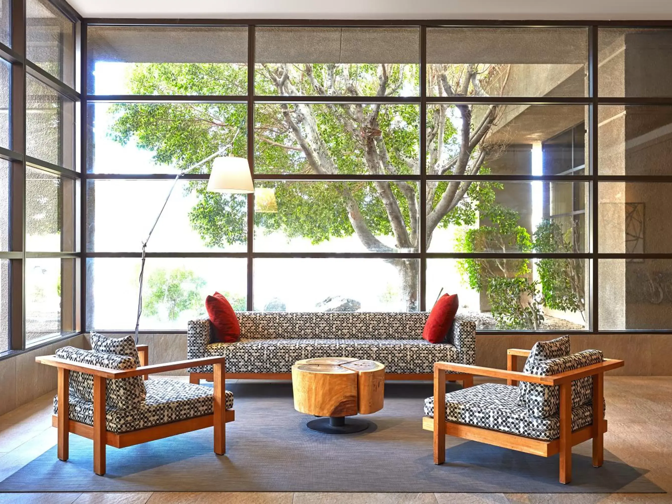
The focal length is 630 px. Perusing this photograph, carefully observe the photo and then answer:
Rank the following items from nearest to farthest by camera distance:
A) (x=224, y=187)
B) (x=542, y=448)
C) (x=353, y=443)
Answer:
(x=542, y=448) → (x=353, y=443) → (x=224, y=187)

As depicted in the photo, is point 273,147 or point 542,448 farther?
point 273,147

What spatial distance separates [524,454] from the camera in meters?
3.90

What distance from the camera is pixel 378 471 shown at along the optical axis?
11.8 ft

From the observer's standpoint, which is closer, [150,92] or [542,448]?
[542,448]

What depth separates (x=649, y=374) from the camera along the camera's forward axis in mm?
6638

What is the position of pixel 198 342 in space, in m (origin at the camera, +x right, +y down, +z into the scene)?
(-1.22, 0.81, 5.59)

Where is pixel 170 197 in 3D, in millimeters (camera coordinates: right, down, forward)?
(-1760, -584, 6653)

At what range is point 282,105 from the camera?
265 inches

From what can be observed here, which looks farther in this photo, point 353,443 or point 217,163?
point 217,163

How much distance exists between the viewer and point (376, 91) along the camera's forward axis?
674 centimetres

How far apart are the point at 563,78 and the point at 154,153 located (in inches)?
176

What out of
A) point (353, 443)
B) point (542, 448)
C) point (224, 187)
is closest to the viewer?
point (542, 448)

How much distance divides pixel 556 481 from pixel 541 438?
28cm

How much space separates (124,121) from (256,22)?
5.79 feet

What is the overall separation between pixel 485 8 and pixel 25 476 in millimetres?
5766

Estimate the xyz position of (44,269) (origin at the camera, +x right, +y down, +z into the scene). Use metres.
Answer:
(-2.72, 0.16, 5.82)

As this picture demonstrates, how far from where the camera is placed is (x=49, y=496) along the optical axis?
3.15 metres

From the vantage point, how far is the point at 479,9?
6.43 meters

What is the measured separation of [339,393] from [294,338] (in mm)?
1888

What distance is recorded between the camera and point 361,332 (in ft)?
20.4

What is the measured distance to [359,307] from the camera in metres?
6.71

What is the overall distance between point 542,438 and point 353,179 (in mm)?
3879
